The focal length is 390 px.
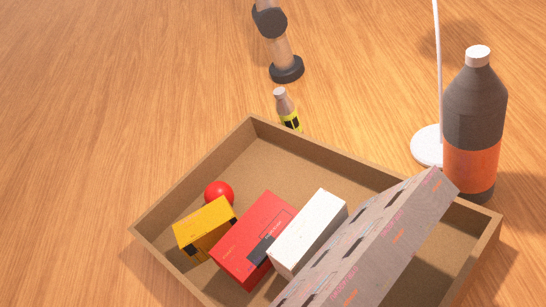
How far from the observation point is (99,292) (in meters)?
0.851

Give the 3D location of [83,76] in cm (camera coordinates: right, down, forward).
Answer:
(-78.7, -32.0, 162.2)

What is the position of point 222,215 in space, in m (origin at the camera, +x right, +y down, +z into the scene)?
(-0.102, 0.126, 0.788)

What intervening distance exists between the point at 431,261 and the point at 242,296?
0.347m

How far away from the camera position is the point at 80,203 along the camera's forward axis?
1.073 meters

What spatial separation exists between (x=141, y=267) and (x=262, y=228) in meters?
0.317

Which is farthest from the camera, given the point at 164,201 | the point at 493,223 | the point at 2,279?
the point at 2,279

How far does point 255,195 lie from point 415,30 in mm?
687

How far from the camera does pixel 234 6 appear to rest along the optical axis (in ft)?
5.346

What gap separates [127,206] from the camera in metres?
1.006

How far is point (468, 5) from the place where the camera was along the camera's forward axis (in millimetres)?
1139

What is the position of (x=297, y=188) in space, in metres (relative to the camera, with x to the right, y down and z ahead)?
(0.055, 0.078, 0.872)

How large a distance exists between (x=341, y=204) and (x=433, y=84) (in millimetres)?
459

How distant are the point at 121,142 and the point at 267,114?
18.70 inches

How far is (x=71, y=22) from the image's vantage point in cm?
213.1

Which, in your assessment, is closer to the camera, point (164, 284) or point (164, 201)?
point (164, 284)

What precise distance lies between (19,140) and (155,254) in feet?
3.191

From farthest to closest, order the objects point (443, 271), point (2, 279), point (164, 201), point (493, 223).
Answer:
point (2, 279) → point (164, 201) → point (443, 271) → point (493, 223)

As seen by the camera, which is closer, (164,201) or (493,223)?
(493,223)

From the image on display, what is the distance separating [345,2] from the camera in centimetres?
136.9

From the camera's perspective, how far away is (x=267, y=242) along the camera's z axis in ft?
2.360

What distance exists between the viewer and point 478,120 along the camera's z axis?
1.867 ft

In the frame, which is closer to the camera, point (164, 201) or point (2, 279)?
point (164, 201)
